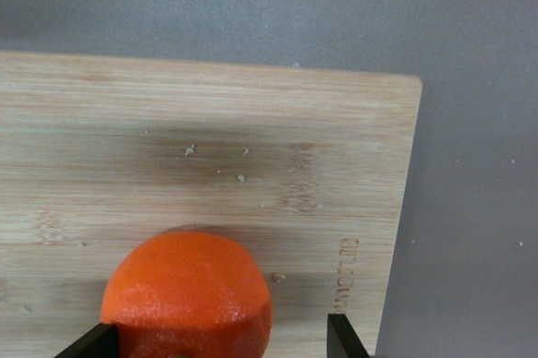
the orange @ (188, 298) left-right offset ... 1.1 cm left
